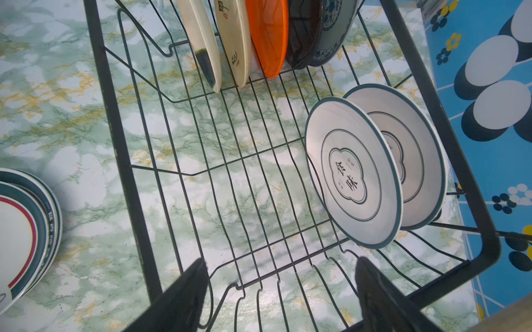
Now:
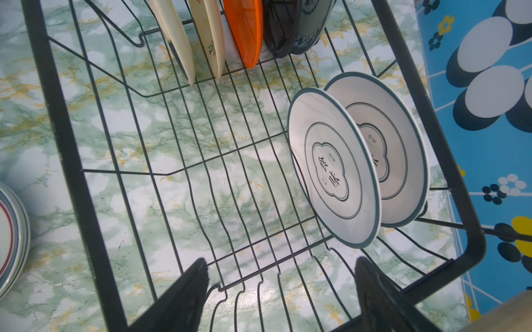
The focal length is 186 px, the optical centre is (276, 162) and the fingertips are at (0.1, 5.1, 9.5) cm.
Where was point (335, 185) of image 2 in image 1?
[352, 188]
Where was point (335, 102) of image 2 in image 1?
[357, 109]
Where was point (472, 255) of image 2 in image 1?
[487, 256]
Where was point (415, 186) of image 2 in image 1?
[433, 189]
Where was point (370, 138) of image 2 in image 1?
[388, 144]
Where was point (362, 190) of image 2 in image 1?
[381, 192]
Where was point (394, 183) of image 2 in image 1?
[411, 187]
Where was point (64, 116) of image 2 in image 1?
[116, 112]
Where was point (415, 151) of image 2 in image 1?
[432, 156]
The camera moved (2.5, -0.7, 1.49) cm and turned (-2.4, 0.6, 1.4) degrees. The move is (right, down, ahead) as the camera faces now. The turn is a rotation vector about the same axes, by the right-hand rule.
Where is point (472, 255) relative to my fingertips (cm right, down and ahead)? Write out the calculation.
Same point in image 1: (487, 256)
Lens distortion: small
With the camera's turn undone = (487, 256) rotated by (2.4, -0.6, -1.4) degrees = (481, 240)
Disparity in y = 240 - 255 = -15 px
Pixels from centre = 240 - 162 = 78 px
Depth = (focal length · move down - pixels from centre · move ahead) / disparity = (186 · (-0.7) - 78 · 1.49) / (-15) = (-130.2 - 116.22) / (-15) = -246.42 / (-15) = 16.4 cm
Right of the camera ≈ 17.3 cm
Down from the camera ≈ 7.7 cm
From the fingertips = (right, down, depth) - fingertips = (17.3, 7.7, 16.4) - (0.1, 5.1, 9.5) = (17.2, 2.6, 6.9) cm
Would closing now pinch that exact spot? no
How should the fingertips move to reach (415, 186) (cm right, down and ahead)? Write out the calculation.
Same point in image 1: (433, 189)
Lens distortion: small
With the camera's turn undone = (433, 189) rotated by (2.4, -0.6, -1.4) degrees = (429, 177)
Disparity in x = 429 - 415 = 14 px
Pixels from centre = 429 - 276 = 153 px
Depth = (focal length · move right - pixels from centre · move ahead) / disparity = (186 · 2.5 - 153 · 1.49) / 14 = (465 - 227.97) / 14 = 237.03 / 14 = 16.9 cm
Right of the camera ≈ 12.6 cm
Down from the camera ≈ 2.0 cm
From the fingertips = (right, down, depth) - fingertips = (12.6, 2.0, 16.9) - (0.1, 5.1, 9.5) = (12.5, -3.1, 7.4) cm
Would closing now pinch that exact spot? no
